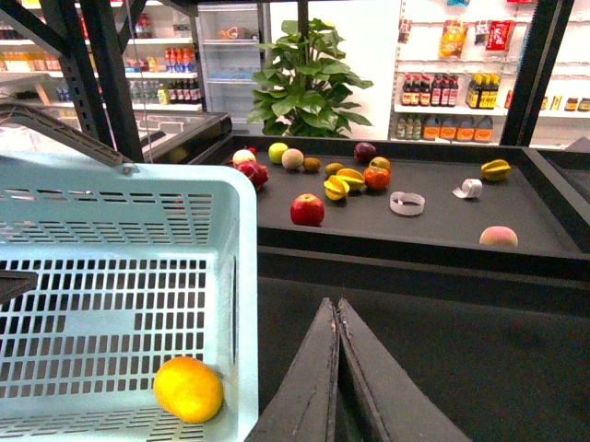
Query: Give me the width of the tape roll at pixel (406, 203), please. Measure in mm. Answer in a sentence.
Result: The estimated width of the tape roll at pixel (406, 203) is 103 mm.
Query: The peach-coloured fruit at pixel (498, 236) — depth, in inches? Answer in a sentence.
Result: The peach-coloured fruit at pixel (498, 236) appears at a camera distance of 34.8 in.
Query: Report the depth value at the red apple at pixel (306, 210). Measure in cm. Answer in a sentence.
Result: The red apple at pixel (306, 210) sits 103.1 cm from the camera.
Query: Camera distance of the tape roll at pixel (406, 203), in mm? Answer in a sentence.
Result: From the lens, the tape roll at pixel (406, 203) is about 1139 mm away.
